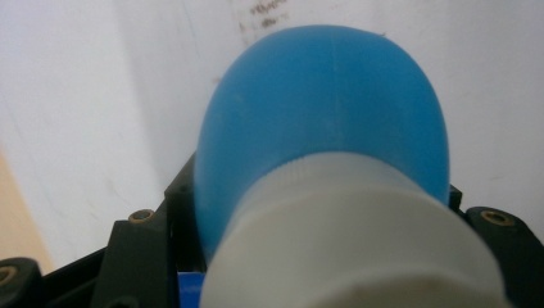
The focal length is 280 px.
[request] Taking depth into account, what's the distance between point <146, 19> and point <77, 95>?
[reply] About 91 mm, straight-line.
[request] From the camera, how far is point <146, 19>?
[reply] It's roughly 219 mm from the lens.
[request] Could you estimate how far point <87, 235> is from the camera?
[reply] It's 279 mm away.
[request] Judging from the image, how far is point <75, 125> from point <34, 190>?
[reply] About 85 mm.
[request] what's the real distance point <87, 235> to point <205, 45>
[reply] It's about 222 mm.
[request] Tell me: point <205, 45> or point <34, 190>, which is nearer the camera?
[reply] Point <205, 45> is in front.
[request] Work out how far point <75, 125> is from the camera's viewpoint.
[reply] Around 247 mm.
